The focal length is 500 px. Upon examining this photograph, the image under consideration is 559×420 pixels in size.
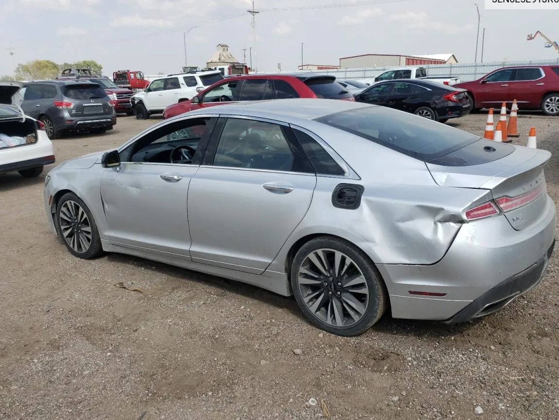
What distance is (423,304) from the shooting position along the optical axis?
311 centimetres

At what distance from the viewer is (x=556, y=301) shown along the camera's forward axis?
12.4 ft

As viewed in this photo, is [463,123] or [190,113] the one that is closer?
[190,113]

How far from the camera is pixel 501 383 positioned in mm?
2902

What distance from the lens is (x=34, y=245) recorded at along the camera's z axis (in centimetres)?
595

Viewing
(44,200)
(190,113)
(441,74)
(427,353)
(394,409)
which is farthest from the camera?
(441,74)

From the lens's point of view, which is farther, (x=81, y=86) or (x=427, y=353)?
(x=81, y=86)

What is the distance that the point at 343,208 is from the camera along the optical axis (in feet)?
10.7

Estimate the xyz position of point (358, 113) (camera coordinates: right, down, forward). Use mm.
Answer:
(626, -770, 4015)

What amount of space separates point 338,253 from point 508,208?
3.55ft

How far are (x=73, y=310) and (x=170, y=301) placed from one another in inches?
31.7

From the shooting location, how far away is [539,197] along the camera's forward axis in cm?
338

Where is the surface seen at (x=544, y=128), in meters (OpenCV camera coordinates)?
(6.83, -2.09, 12.89)

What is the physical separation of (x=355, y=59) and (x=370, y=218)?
63.5 meters

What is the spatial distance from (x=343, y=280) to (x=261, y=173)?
1.01m

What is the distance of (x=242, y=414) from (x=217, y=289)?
66.7 inches

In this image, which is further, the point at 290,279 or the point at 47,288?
the point at 47,288

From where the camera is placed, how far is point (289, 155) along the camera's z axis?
145 inches

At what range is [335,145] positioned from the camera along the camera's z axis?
11.4ft

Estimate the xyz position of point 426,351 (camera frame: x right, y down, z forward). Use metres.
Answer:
(0.96, 0.93, 3.29)

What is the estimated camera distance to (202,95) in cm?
1191

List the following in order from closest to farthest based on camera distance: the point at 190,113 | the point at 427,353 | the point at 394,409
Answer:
the point at 394,409, the point at 427,353, the point at 190,113

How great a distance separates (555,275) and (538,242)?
128cm
